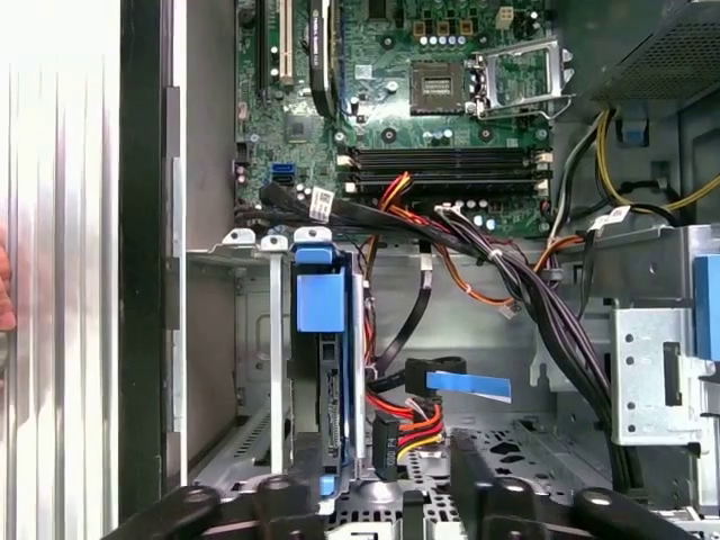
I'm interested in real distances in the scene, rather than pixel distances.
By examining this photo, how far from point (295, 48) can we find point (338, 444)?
291mm

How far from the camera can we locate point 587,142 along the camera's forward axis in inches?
13.16

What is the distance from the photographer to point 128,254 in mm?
189

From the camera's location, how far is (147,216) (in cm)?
19.0

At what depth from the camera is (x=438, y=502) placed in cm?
21.2

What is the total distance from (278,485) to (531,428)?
11.40 inches

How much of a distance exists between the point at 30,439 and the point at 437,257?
36.6 centimetres

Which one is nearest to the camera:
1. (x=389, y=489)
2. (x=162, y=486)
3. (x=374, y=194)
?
(x=162, y=486)

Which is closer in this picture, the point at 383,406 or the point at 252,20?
the point at 383,406

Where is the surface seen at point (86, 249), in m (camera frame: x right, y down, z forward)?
(-0.225, -0.021, 0.367)

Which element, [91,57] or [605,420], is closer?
[605,420]

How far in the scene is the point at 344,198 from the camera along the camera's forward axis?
0.346m

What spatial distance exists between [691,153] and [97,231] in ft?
1.568

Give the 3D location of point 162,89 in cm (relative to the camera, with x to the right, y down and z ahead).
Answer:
(-8.5, -8.1, 19.3)

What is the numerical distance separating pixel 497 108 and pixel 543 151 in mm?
47

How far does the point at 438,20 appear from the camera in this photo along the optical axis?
0.347 metres

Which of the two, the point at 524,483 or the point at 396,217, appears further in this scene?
the point at 396,217

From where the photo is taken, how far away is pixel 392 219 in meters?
0.274

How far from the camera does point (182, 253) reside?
0.196 m

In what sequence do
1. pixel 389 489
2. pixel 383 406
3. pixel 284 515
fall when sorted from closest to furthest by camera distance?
1. pixel 284 515
2. pixel 389 489
3. pixel 383 406

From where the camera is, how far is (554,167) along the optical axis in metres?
0.351

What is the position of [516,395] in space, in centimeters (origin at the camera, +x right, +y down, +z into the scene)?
(12.8, 9.7, 35.7)

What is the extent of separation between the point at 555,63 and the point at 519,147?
0.065m
